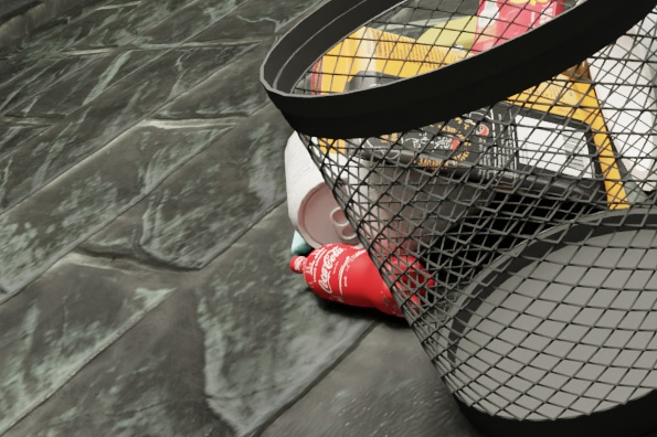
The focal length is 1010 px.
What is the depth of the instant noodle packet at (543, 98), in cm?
73.2
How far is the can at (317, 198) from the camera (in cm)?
84.3
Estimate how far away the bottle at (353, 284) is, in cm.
73.0
